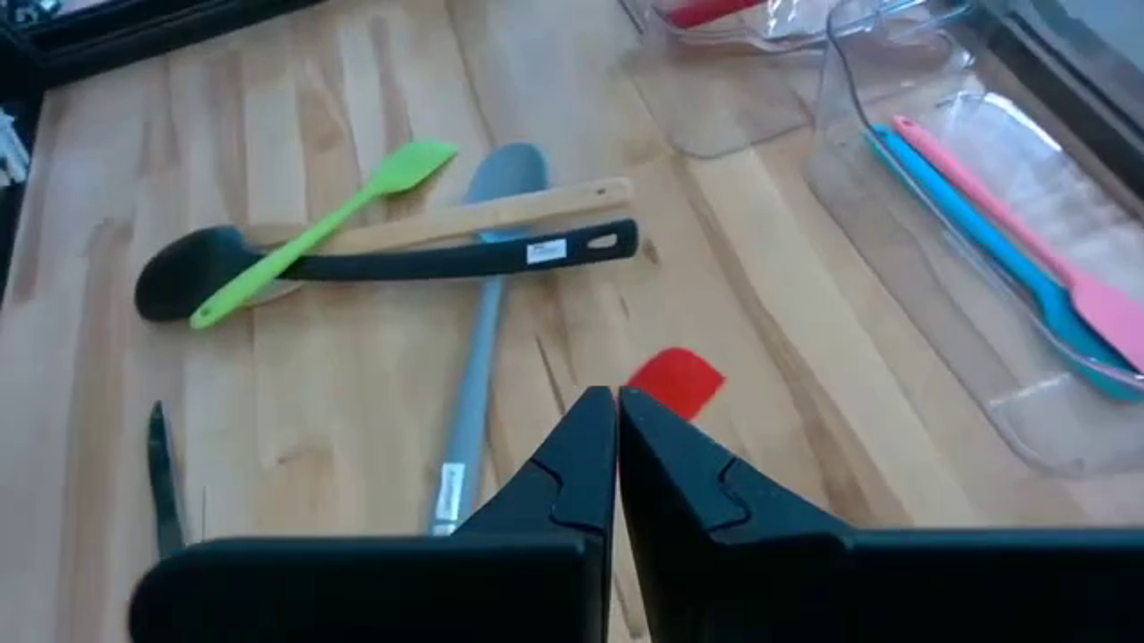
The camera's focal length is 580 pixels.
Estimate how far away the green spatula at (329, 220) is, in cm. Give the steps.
True size: about 19.9 cm
Opposite edges: (194, 314), (443, 143)
Apparent size = sqrt((443 - 194)^2 + (314 - 143)^2) = 302 px
Depth = focal length * true size / apparent size = 580 * 19.9 / 302 = 38.2 cm
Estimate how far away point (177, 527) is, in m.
0.321
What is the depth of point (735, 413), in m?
0.312
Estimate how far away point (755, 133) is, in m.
0.396
